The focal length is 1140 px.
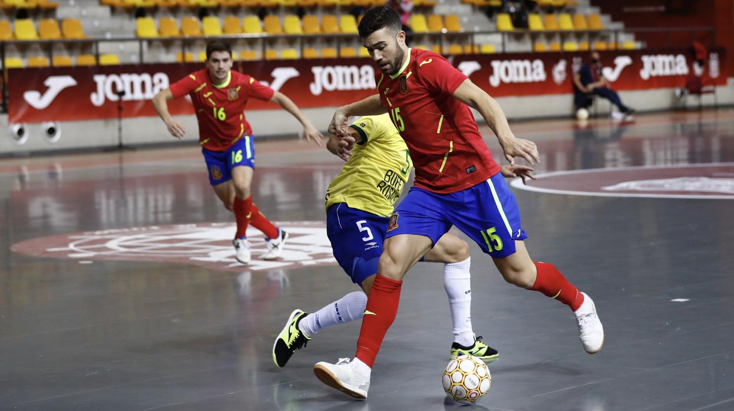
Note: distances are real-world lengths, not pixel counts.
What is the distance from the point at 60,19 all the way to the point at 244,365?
22.4 meters

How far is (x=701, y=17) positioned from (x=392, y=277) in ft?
126

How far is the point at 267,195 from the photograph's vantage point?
15.6 m

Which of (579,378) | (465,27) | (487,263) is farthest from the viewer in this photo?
(465,27)

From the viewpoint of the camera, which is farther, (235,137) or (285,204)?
(285,204)

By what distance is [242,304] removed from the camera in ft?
27.7

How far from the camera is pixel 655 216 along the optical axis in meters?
12.4

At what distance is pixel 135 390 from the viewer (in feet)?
19.8

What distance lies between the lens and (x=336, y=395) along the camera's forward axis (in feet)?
19.3

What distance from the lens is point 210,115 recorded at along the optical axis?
1072cm

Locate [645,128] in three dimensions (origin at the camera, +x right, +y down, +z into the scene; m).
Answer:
(6.69, -1.84, 27.45)

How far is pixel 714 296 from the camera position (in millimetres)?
8000

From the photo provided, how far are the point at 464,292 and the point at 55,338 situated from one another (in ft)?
9.12

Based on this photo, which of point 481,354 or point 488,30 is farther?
point 488,30

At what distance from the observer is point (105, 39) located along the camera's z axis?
25609mm

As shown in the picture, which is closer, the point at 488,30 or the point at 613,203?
the point at 613,203

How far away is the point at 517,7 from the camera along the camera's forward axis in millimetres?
34219

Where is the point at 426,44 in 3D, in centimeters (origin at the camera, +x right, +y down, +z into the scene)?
(163, -438, 3112)

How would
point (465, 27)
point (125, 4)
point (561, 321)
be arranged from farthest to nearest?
point (465, 27) > point (125, 4) > point (561, 321)

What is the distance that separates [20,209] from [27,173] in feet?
16.9

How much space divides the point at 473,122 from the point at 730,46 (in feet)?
117

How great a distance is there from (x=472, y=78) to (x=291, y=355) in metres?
24.9

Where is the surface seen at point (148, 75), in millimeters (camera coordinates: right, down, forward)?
(-4859, -2905, 25469)
